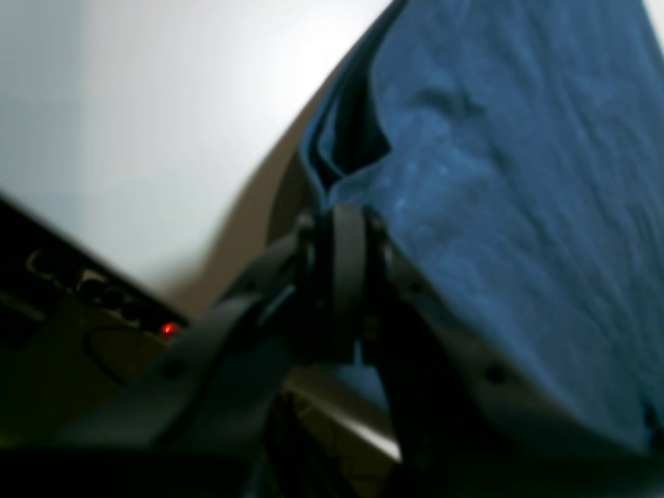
Input: Who's closer to the camera, the spot at pixel column 32, row 104 or the spot at pixel column 474, row 56?
Output: spot at pixel column 32, row 104
Input: I'm checking: the spot at pixel column 275, row 142 further than 300 millimeters from the camera?
Output: No
Input: Estimate the real-world distance between the spot at pixel column 275, row 142 and the spot at pixel column 474, row 56. Measure in millimetres.
Output: 109
Input: I need to know which is nearer the camera, the spot at pixel column 662, row 189 or the spot at pixel column 552, row 57.
Output: spot at pixel column 552, row 57
Input: What's the distance from my viewpoint to the spot at pixel column 496, row 158, in millimetres?
Output: 188
